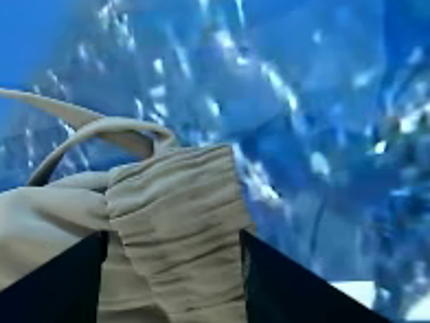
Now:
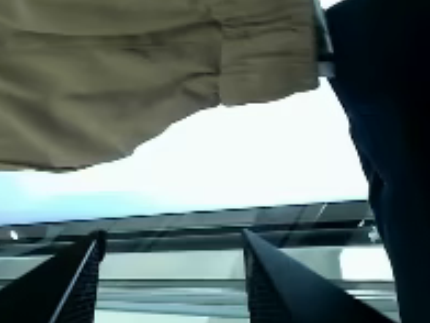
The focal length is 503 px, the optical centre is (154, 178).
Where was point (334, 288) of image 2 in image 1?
on the gripper
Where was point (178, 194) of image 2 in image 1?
out of view
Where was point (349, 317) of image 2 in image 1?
on the gripper
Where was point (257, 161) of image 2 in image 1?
out of view
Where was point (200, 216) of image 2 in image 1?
out of view
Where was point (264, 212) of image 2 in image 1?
out of view
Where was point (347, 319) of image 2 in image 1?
on the gripper
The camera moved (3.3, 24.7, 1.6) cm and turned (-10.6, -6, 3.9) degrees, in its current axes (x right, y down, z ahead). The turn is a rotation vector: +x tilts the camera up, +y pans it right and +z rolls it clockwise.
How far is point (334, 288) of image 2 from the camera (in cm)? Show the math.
In image 1: it moves with the camera, so can't triangulate
Depth by eye: about 12.1 cm
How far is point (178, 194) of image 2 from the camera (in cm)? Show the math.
In image 1: out of view, so can't triangulate
Depth by eye: about 36.6 cm
